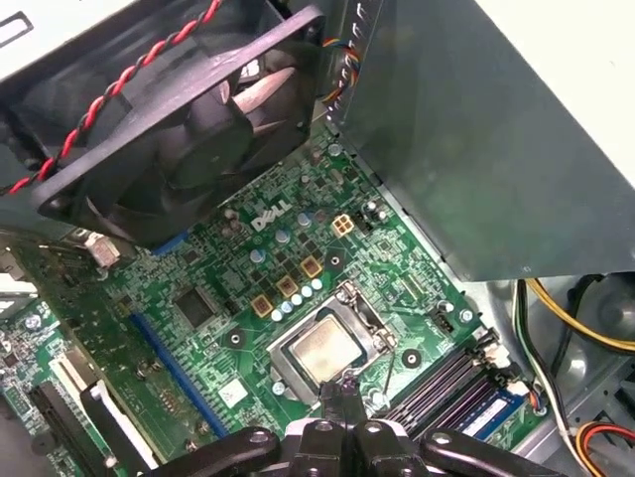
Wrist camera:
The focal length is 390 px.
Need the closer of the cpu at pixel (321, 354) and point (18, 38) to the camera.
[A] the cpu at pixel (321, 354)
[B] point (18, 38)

B

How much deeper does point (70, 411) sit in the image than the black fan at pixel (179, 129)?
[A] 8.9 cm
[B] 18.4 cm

A

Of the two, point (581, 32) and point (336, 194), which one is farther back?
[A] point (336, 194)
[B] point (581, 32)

A

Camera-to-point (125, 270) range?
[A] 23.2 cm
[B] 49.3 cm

A

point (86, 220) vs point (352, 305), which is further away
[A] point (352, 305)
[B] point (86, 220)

A

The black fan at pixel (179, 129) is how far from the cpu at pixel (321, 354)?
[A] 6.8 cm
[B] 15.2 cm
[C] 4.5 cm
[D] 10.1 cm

B

